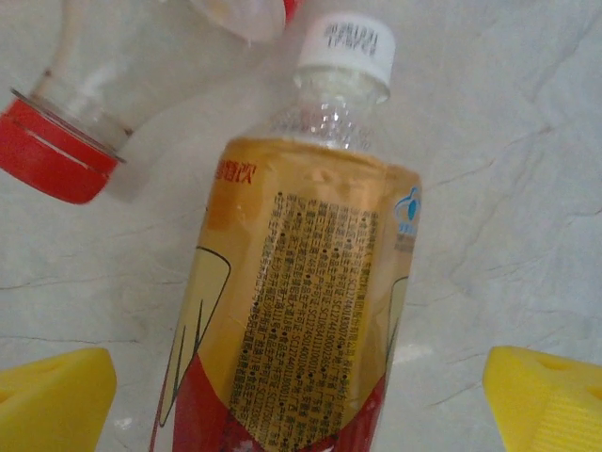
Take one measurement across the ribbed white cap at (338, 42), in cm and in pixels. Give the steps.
Real size ≈ 2.8 cm
Endpoints: (306, 35), (393, 55)
Size in the image = √((393 − 306)² + (55 − 35)²) = 89 px
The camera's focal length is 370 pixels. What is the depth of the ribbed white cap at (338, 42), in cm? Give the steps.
Distance from the camera = focal length × real size / size in the image = 370 × 2.8 / 89 = 11.6 cm
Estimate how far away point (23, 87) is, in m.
0.129
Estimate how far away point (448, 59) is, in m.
0.165
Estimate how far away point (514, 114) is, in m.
0.174
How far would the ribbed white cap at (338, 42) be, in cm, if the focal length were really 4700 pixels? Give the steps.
Distance from the camera = focal length × real size / size in the image = 4700 × 2.8 / 89 = 147.9 cm
